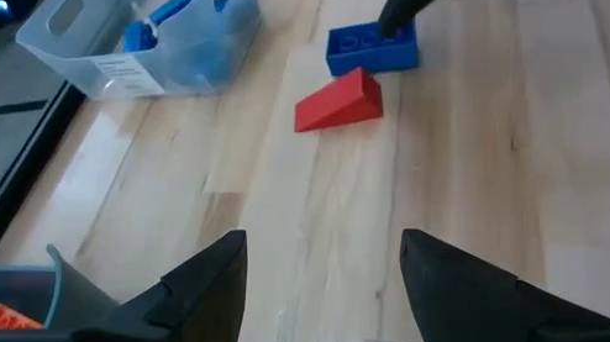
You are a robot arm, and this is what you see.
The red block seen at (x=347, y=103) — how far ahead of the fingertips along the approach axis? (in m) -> around 0.174 meters
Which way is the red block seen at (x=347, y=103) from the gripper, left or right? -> right
